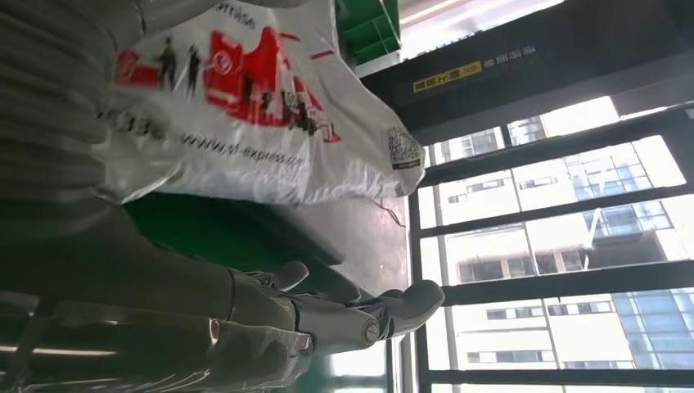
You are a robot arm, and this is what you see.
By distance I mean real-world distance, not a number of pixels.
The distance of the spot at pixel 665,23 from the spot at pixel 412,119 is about 26 cm.
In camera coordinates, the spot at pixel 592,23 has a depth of 37 cm.
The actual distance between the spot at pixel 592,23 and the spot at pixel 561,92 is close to 8 cm.
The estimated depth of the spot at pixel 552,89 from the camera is 37 cm.
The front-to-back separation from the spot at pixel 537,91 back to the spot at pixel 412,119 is 6 cm.
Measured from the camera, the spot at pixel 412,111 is 45 cm away.
